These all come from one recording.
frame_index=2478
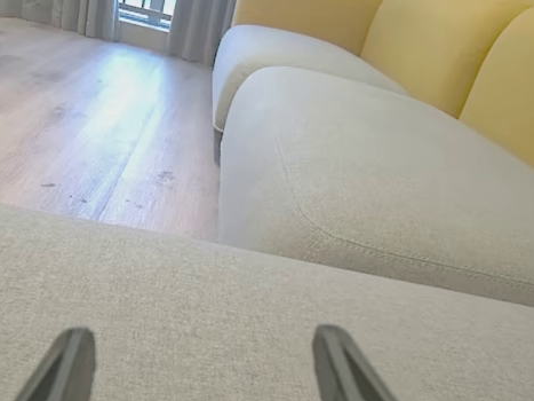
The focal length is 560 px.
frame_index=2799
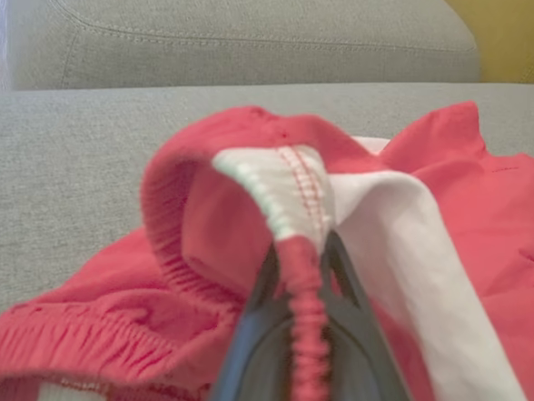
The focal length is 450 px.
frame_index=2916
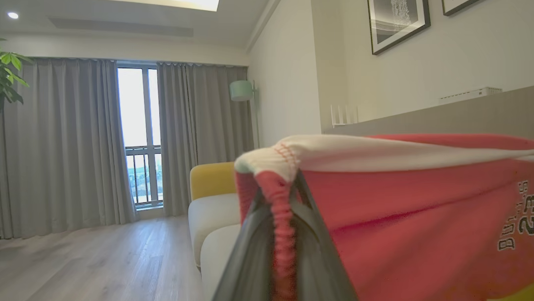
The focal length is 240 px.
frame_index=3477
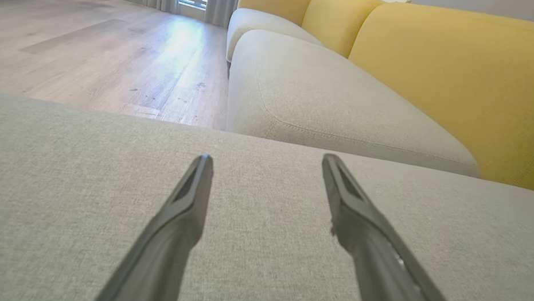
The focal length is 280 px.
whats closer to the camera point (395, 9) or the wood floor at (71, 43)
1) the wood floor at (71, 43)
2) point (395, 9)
2) point (395, 9)
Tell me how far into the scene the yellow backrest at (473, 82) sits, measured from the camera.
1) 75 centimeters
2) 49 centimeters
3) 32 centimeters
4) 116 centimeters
1) 75 centimeters
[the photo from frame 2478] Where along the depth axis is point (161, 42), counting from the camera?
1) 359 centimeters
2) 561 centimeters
1) 359 centimeters
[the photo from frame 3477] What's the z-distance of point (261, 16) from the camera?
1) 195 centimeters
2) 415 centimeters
1) 195 centimeters
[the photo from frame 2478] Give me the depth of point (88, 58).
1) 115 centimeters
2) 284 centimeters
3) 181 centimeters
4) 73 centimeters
2) 284 centimeters
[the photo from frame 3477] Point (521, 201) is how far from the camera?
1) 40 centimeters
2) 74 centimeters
1) 40 centimeters
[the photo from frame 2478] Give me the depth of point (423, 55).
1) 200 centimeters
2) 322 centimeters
1) 200 centimeters
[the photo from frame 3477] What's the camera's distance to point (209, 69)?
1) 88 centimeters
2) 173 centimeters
2) 173 centimeters
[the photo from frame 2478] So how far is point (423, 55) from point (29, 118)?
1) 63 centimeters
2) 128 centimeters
2) 128 centimeters
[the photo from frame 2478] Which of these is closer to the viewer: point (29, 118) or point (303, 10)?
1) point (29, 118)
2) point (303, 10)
1) point (29, 118)
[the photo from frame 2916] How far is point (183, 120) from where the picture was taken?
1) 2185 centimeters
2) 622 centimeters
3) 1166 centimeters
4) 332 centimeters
4) 332 centimeters
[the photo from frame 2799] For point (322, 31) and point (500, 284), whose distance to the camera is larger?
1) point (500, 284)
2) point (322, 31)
2) point (322, 31)
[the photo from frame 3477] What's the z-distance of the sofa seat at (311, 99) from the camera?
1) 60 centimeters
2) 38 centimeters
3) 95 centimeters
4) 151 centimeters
1) 60 centimeters
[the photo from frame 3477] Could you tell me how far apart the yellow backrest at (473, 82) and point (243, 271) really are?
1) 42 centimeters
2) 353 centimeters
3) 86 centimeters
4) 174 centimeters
3) 86 centimeters
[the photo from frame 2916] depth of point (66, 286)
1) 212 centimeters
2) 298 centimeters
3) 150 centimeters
3) 150 centimeters
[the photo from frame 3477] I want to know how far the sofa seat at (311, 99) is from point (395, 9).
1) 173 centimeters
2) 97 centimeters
2) 97 centimeters
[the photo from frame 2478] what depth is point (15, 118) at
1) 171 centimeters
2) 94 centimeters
1) 171 centimeters
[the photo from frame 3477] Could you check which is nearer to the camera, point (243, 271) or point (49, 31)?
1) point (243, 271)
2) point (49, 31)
1) point (243, 271)
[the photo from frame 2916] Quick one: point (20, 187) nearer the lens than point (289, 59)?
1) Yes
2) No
2) No
